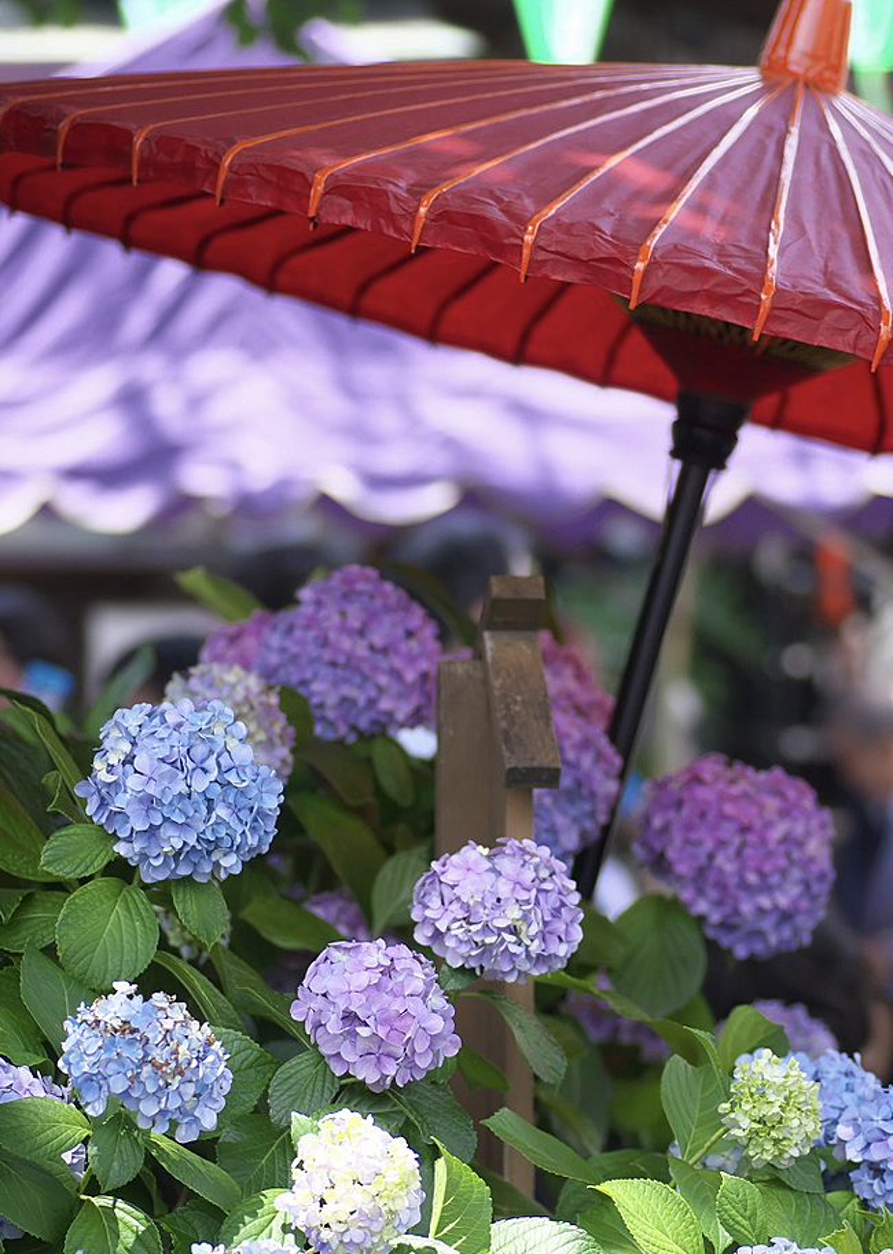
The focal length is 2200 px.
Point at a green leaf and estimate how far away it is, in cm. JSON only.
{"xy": [660, 954], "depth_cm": 219.2}
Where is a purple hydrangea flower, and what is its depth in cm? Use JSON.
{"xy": [741, 853], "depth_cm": 220.7}
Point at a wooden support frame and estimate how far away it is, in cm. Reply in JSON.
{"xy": [496, 806], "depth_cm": 194.4}
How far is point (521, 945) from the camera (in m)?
1.74
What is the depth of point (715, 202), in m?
1.71
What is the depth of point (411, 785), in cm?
219.8
